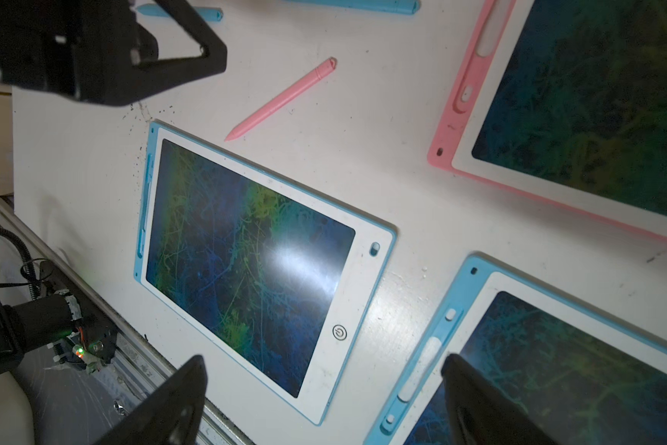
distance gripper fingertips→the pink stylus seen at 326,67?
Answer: about 19.2cm
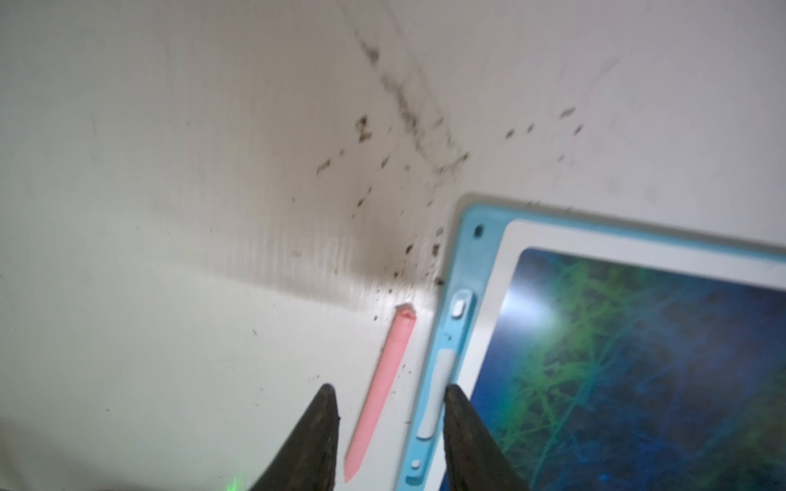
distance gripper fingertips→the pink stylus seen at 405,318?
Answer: about 3.1cm
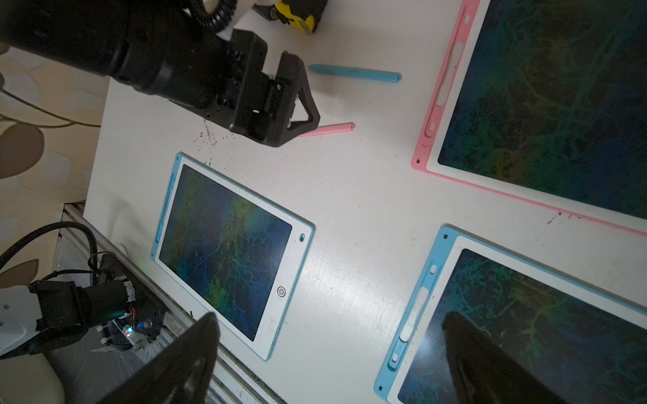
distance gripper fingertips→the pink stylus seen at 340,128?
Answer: about 22.2cm
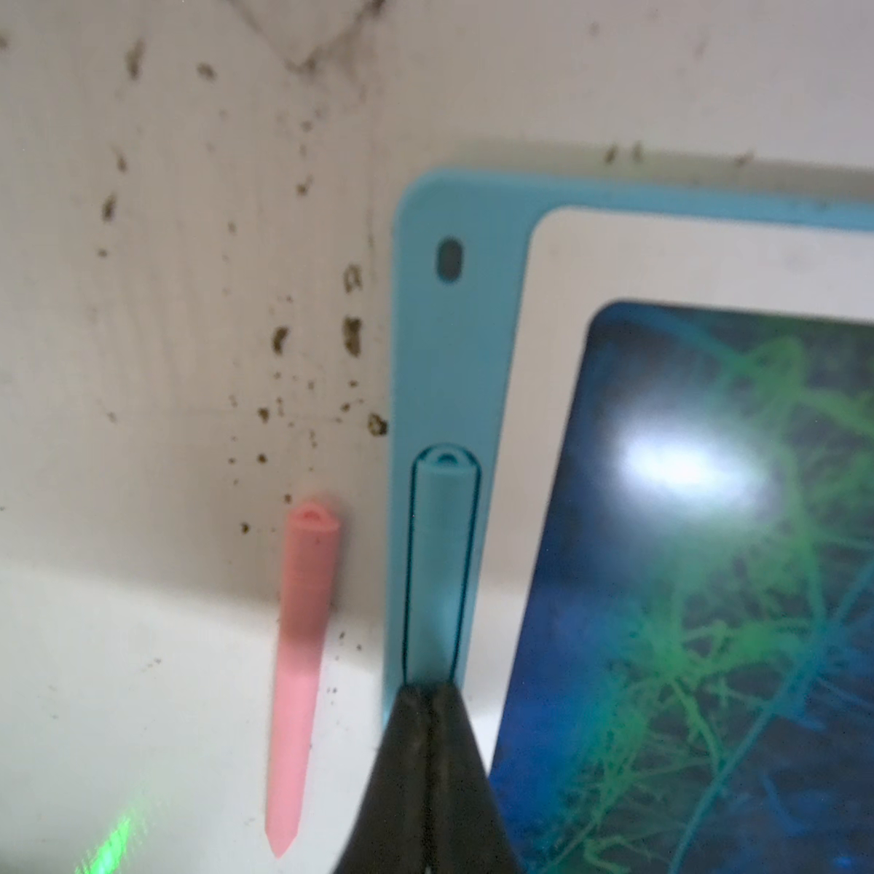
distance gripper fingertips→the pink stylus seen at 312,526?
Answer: about 4.4cm
